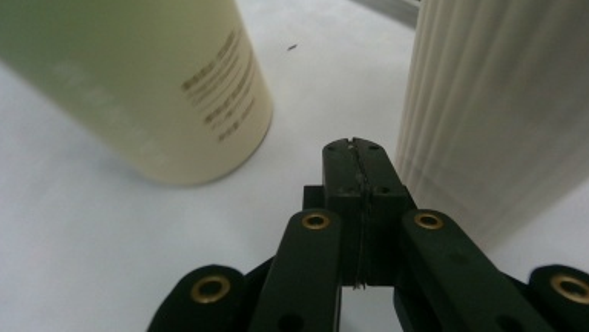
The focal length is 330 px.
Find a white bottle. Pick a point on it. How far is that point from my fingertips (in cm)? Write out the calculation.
Where the fingertips would meet: at (347, 166), depth ≈ 11.2 cm
White bottle: at (121, 36), depth ≈ 8.8 cm
Ahead = object depth − fingertip depth = 8.8 − 11.2 = -2.4 cm
Right of the fingertips ≈ -6.2 cm
Down from the fingertips ≈ -3.6 cm
Straight-line distance = √(ahead² + right² + down²) = √((-2.4)² + (-6.2)² + (-3.6)²) = 7.6 cm
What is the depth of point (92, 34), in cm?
8.4
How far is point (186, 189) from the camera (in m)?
0.159
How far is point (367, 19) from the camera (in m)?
0.205
